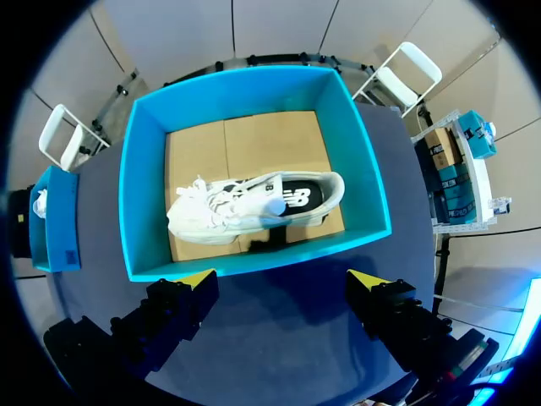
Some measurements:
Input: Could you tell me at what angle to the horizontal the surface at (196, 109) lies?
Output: 90°.
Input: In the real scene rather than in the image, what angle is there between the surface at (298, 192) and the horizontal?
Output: 7°.
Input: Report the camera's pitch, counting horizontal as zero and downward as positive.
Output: 80°.
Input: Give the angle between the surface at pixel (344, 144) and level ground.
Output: 89°.
